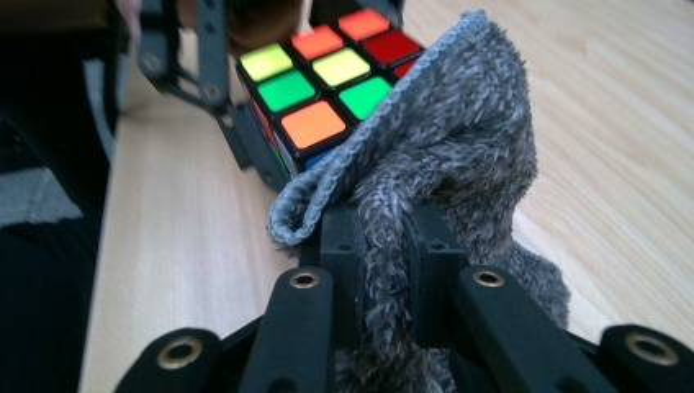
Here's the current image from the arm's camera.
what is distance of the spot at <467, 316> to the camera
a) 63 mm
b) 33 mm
a) 63 mm

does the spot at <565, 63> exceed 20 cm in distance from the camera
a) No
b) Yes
b) Yes

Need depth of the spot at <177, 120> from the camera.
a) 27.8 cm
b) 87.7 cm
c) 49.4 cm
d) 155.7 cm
a) 27.8 cm

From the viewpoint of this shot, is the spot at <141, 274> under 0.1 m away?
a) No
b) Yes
a) No

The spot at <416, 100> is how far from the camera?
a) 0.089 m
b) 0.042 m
a) 0.089 m

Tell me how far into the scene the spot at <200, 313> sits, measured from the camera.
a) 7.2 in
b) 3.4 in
a) 7.2 in

